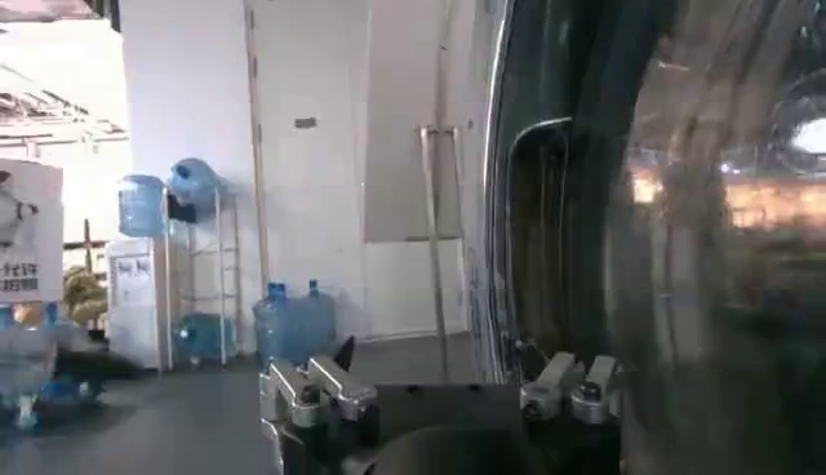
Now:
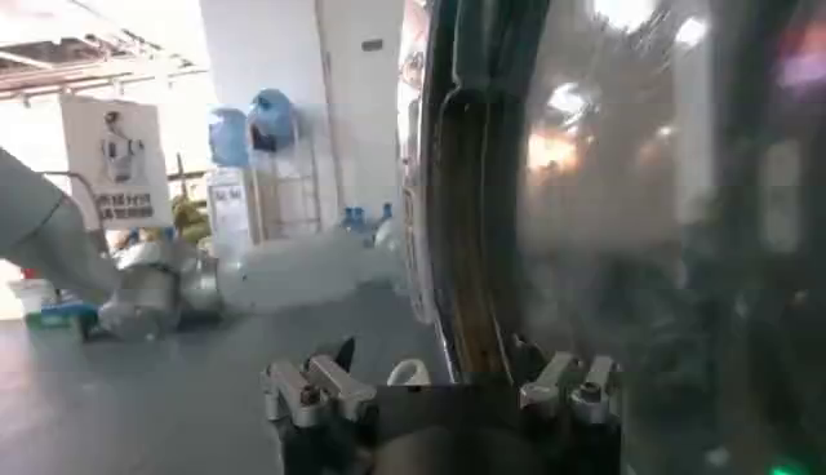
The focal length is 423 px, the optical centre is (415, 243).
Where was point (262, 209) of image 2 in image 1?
[173, 283]
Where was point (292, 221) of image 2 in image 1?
[207, 297]
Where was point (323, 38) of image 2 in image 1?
[255, 112]
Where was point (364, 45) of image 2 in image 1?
[297, 122]
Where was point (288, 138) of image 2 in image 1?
[209, 209]
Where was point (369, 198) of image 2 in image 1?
[294, 273]
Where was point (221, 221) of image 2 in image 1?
[122, 296]
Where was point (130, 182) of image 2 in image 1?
[13, 250]
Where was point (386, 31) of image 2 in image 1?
[322, 111]
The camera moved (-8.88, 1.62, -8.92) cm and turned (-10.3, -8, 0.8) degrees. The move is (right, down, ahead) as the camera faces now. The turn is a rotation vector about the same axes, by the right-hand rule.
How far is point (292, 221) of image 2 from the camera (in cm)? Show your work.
Same point in image 1: (207, 297)
Lens distortion: small
Corrected for the turn = (207, 297) rotated by (10.3, 8, -0.8) degrees = (277, 222)
Disparity in x = 277 - 292 = -15 px
Pixels from centre = 277 - 415 = -138 px
Depth = (focal length * move right - pixels from centre * move ahead) / disparity = (423 * (-8.88) - (-138) * (-8.92)) / (-15) = (-3756.24 - 1230.96) / (-15) = -4987.2 / (-15) = 332.5 cm
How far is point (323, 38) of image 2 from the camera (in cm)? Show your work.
Same point in image 1: (255, 112)
Lens distortion: small
Corrected for the turn = (255, 112) rotated by (10.3, 8, -0.8) degrees = (308, 33)
Disparity in x = 308 - 323 = -15 px
Pixels from centre = 308 - 415 = -107 px
Depth = (focal length * move right - pixels from centre * move ahead) / disparity = (423 * (-8.88) - (-107) * (-8.92)) / (-15) = (-3756.24 - 954.44) / (-15) = -4710.68 / (-15) = 314.0 cm
